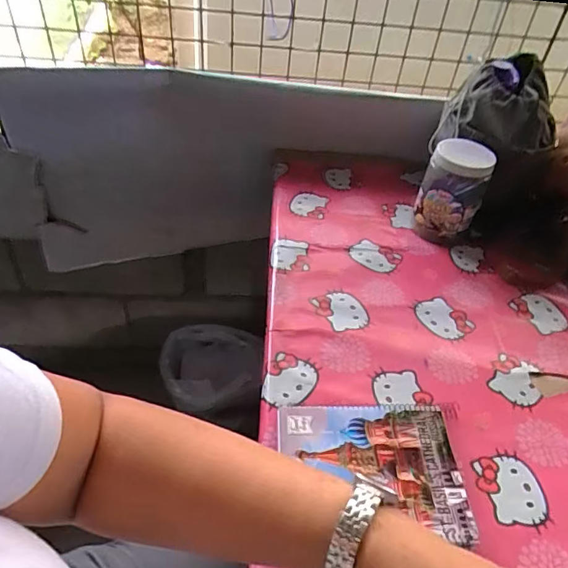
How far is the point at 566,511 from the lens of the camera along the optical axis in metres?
0.529

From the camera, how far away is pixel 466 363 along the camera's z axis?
661 millimetres

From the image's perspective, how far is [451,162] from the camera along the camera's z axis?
775 millimetres

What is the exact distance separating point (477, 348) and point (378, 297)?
0.159 meters

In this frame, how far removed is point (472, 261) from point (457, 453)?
36.7cm

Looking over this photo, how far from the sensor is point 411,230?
859 mm

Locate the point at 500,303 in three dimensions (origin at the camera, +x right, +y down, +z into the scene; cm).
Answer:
(34.2, 3.1, 75.2)

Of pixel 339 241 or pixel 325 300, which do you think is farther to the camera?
pixel 339 241

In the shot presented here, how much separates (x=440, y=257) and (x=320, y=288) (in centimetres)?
23.4

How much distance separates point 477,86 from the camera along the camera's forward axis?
801 mm

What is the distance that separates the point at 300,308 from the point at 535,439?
349 mm

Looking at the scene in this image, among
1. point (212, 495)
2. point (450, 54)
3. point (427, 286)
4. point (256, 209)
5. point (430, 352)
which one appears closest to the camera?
point (212, 495)

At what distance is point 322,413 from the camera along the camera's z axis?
56.1 cm

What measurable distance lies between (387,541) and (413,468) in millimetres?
298

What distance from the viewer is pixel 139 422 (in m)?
0.317

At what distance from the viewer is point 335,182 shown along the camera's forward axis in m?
0.968

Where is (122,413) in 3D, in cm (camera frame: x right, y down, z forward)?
(-11.0, 8.8, 32.4)

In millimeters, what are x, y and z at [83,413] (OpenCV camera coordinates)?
(-130, 84, 310)

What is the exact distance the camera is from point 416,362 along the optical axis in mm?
656

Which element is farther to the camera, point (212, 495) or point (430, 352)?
point (430, 352)

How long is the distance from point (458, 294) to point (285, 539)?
0.583 m

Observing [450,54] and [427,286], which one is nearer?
[427,286]

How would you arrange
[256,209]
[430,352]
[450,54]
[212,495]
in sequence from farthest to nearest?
[256,209], [450,54], [430,352], [212,495]
